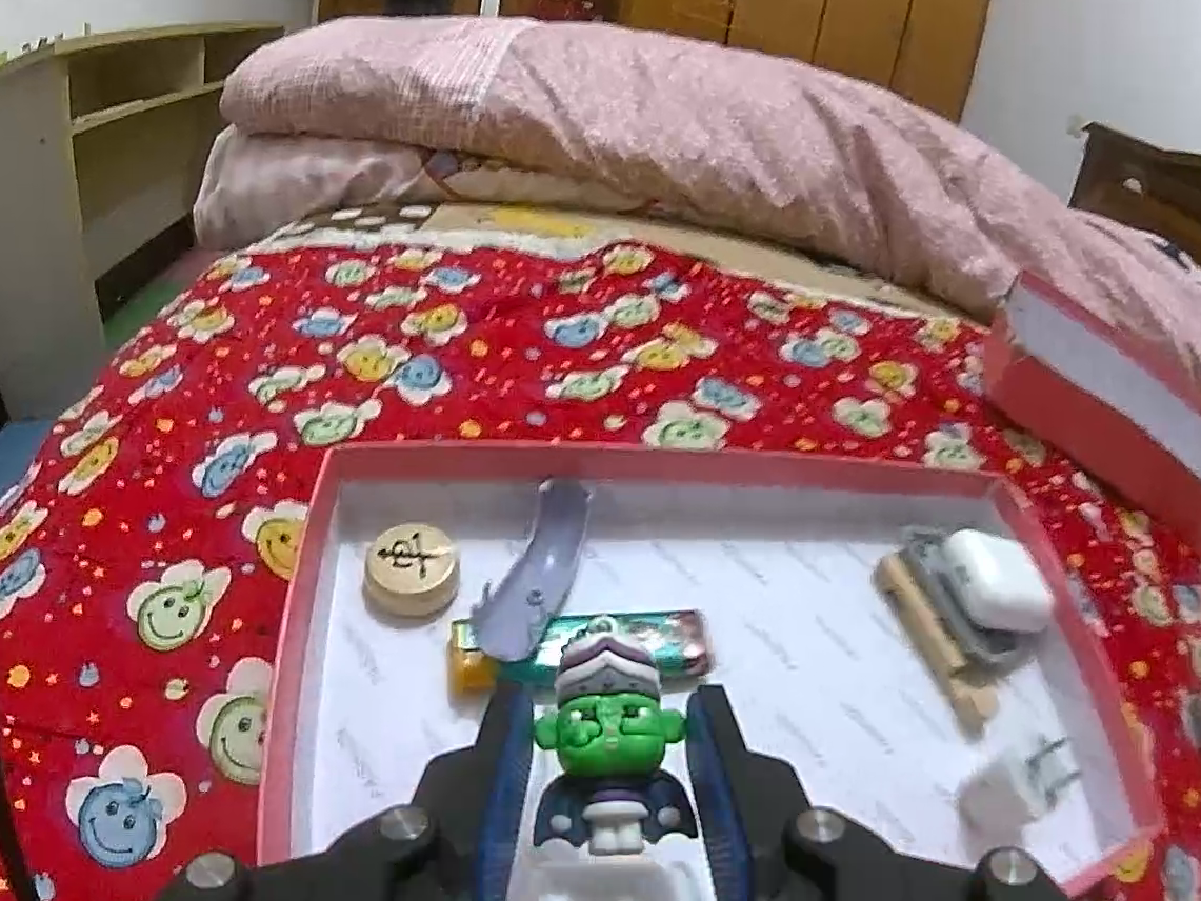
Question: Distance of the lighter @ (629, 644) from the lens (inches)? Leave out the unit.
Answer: 5.0

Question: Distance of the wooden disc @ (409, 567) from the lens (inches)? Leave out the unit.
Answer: 7.6

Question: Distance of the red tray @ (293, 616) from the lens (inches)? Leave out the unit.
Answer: 6.2

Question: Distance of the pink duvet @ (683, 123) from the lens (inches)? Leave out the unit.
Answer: 22.5

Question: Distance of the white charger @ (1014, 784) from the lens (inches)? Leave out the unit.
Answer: 6.3

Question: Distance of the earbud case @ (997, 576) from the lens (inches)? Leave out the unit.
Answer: 8.2

